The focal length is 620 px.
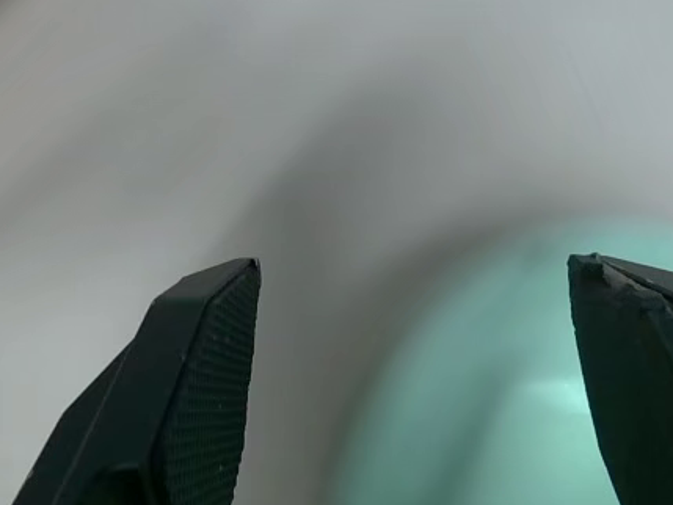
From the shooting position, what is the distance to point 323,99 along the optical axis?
184 mm

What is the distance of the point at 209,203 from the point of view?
0.545ft

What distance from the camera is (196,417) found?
0.069 meters

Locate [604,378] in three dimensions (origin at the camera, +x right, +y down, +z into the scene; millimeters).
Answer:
(38, 18, 87)

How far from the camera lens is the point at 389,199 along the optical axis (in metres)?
0.177

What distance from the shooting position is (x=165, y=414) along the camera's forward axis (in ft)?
0.207

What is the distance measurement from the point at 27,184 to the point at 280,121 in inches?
2.72

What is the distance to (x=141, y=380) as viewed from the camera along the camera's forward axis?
68mm

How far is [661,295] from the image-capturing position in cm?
7.6

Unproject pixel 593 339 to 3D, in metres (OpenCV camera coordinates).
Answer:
(0.039, 0.013, 0.093)

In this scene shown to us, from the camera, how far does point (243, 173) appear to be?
171 mm

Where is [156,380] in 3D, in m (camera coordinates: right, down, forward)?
(-0.019, 0.013, 0.067)

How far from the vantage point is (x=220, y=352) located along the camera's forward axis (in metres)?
0.079

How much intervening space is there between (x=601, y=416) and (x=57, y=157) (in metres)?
0.143
